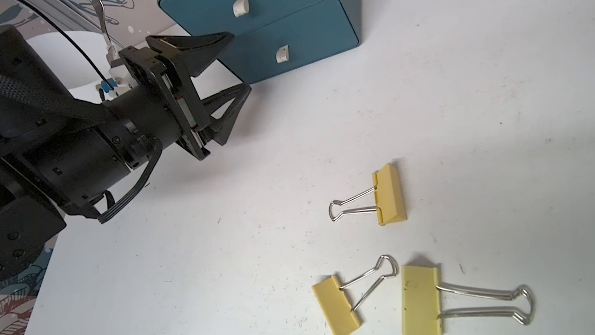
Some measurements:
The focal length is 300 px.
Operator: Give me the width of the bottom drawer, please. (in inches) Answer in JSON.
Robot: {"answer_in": 2.6}
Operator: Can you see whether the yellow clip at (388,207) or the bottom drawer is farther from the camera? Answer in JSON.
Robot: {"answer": "bottom drawer"}
